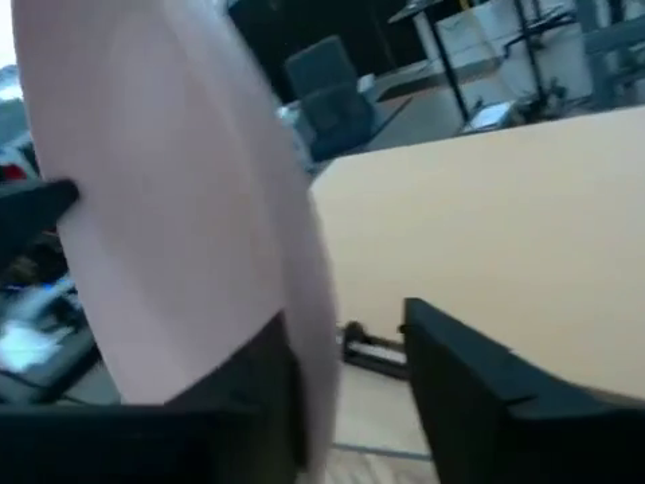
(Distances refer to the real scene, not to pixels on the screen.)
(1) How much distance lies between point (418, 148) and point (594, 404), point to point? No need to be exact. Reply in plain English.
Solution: It comes to 1.37 m.
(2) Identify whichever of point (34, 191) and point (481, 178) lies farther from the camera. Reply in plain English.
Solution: Point (481, 178) is the farther one.
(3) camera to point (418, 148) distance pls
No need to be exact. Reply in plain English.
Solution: It's roughly 1.37 m from the lens.
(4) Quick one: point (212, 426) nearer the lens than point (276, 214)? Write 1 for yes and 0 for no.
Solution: 1
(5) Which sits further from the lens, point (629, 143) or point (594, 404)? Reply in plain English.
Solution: Point (629, 143) is deeper.
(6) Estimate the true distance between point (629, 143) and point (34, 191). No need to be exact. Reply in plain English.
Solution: About 1.00 m, straight-line.
